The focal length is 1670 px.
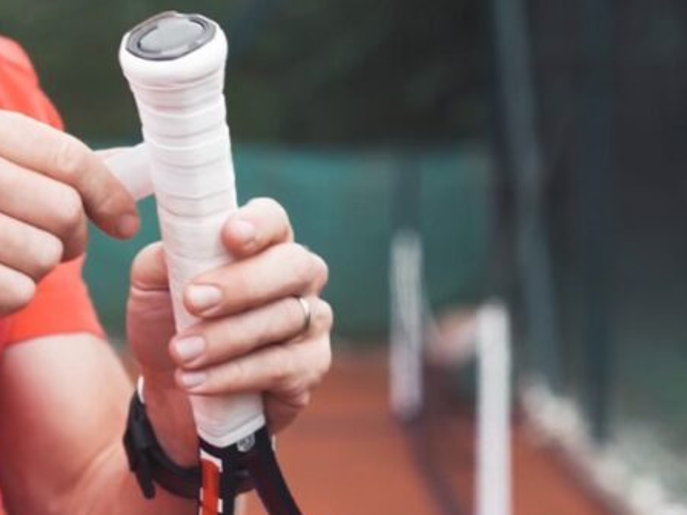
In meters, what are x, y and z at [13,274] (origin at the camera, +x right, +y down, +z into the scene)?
(-0.23, 0.01, 1.16)

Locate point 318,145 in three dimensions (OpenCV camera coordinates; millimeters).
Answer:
(-157, -716, 10669)

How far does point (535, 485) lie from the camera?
7189mm

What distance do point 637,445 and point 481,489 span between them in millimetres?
1744

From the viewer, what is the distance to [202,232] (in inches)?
48.7

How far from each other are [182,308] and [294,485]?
5995mm

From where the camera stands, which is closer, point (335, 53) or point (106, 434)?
point (106, 434)

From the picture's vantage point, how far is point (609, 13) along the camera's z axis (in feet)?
24.1

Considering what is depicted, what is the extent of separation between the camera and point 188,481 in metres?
1.53

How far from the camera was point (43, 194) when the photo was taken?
1.17 m

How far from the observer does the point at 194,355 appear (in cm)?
126

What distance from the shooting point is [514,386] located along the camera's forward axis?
8659 millimetres

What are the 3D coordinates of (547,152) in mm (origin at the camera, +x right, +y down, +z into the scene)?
(1021, -523, 8411)

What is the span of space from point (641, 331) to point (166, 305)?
5.81 meters

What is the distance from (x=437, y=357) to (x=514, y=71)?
1.53 meters

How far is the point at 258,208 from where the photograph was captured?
127cm

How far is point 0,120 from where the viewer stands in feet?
3.87

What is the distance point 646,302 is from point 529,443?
45.3 inches

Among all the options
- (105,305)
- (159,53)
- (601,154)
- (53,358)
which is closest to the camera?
(159,53)

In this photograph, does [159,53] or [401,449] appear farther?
[401,449]

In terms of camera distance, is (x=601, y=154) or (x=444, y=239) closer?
(x=601, y=154)

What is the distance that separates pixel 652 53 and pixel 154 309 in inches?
225

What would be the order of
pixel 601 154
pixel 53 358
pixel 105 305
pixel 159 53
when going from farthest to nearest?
pixel 105 305, pixel 601 154, pixel 53 358, pixel 159 53
